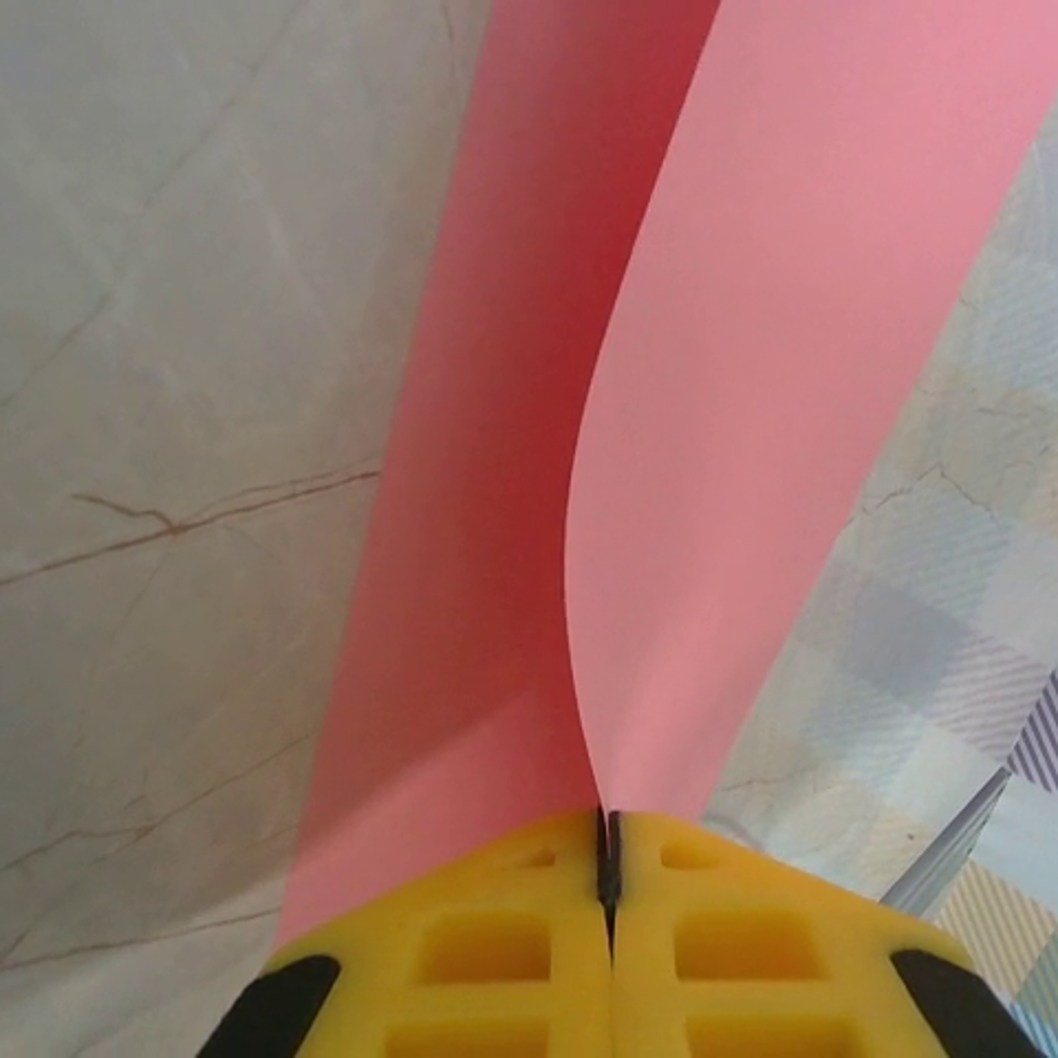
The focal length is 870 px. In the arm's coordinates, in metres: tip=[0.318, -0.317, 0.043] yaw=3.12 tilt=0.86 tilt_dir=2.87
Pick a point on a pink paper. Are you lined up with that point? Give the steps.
Pink paper: at (851, 137)
Where the gripper would land if it went straight down: (467, 749)
Offset right in the image ≈ 0.069 m
Offset up in the image ≈ 0.058 m
Image right, in the arm's axes = (cos(yaw), sin(yaw)) = (cos(3.12), sin(3.12)) = (-1.000, 0.022)
Image up, in the arm's axes = (-sin(yaw), cos(yaw)) = (-0.022, -1.000)
Move = offset right × image right + offset up × image up = 0.069 × (-1.000, 0.022) + 0.058 × (-0.022, -1.000) = (-0.070, -0.056) m
Target = tip + move = (0.318, -0.317) + (-0.070, -0.056) = (0.248, -0.373) m
Distance to move = √((-0.070)² + (-0.056)²) = 0.090 m
Lined up (within 0.02 m)? 0.090 ≥ 0.02, so no
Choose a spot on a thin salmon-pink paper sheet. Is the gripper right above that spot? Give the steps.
Thin salmon-pink paper sheet: at (743, 252)
Where the gripper would land if it went straight down: (467, 749)
Offset right in the image ≈ 0.048 m
Offset up in the image ≈ 0.049 m
Image right, in the arm's axes = (cos(yaw), sin(yaw)) = (cos(3.12), sin(3.12)) = (-1.000, 0.022)
Image up, in the arm's axes = (-sin(yaw), cos(yaw)) = (-0.022, -1.000)
Move = offset right × image right + offset up × image up = 0.048 × (-1.000, 0.022) + 0.049 × (-0.022, -1.000) = (-0.049, -0.048) m
Target = tip + move = (0.318, -0.317) + (-0.049, -0.048) = (0.269, -0.365) m
Distance to move = √((-0.049)² + (-0.048)²) = 0.069 m
Lined up (within 0.02 m)? 0.069 ≥ 0.02, so no
